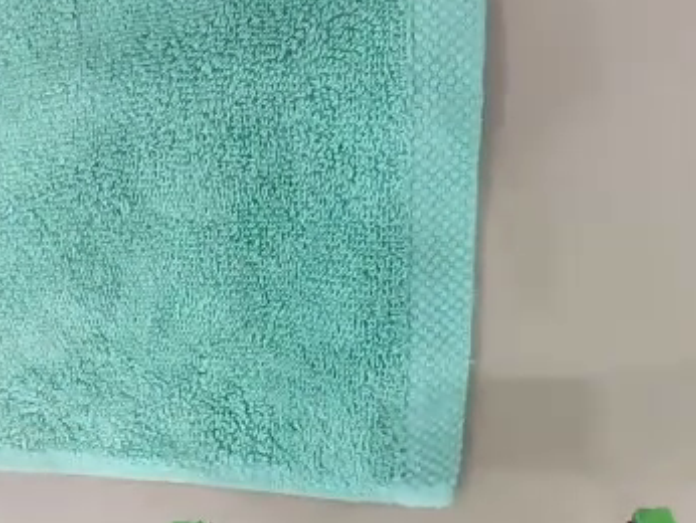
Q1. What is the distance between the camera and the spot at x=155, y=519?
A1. Around 8.2 in

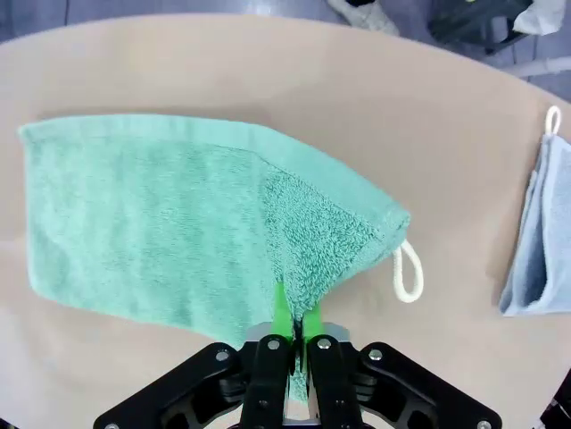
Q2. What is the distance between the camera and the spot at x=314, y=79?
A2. Around 8.8 in

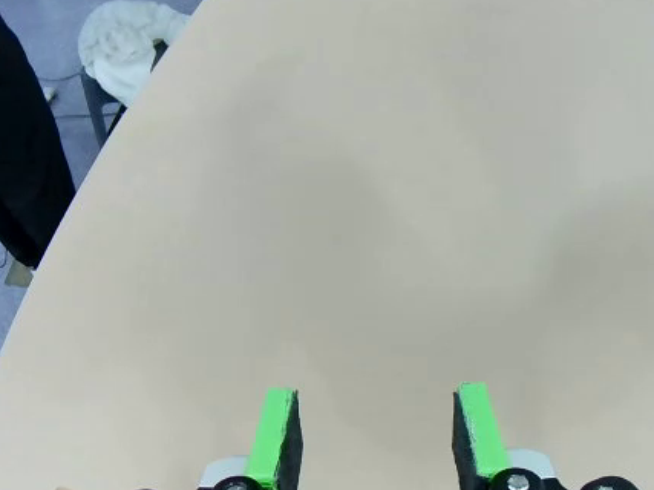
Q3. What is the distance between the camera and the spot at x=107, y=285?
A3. Around 16.0 in

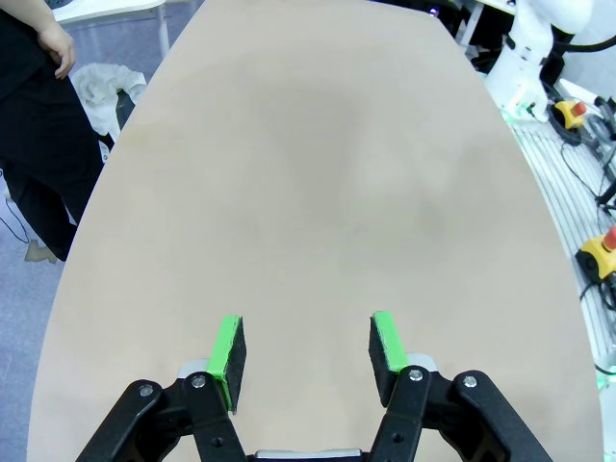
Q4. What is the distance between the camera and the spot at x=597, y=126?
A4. Around 30.3 in

